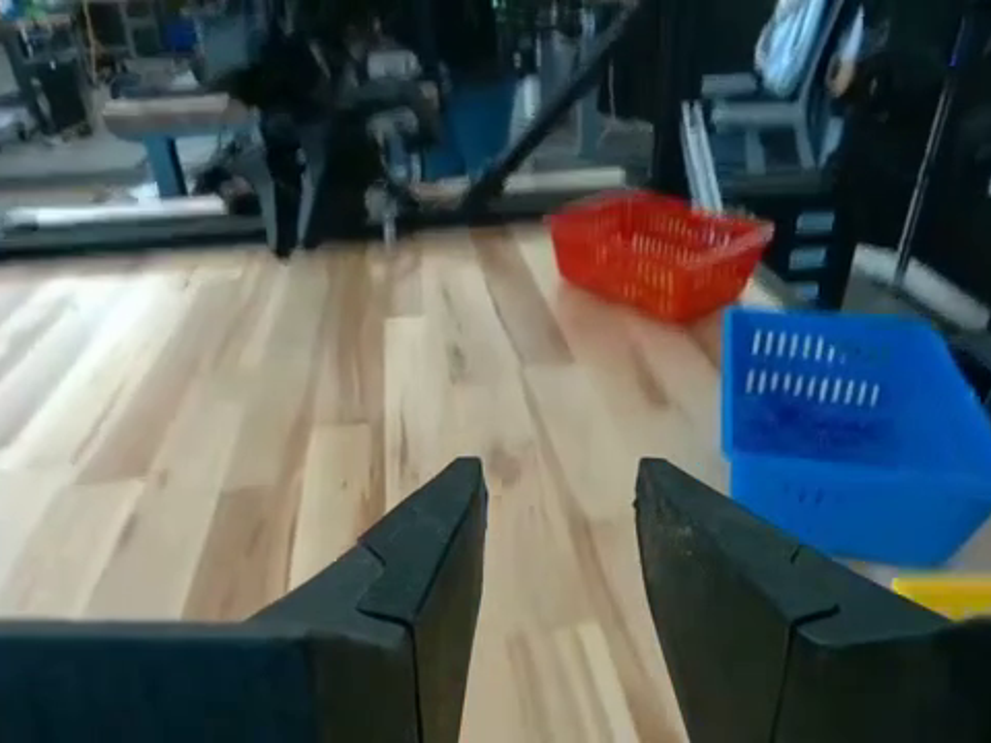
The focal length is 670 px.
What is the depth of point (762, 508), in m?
0.298
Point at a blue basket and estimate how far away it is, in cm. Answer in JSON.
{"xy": [866, 450], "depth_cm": 36.9}
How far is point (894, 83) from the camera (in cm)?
69.9
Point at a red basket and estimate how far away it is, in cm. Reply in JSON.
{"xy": [674, 275], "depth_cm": 48.7}
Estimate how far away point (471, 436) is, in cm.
39.4
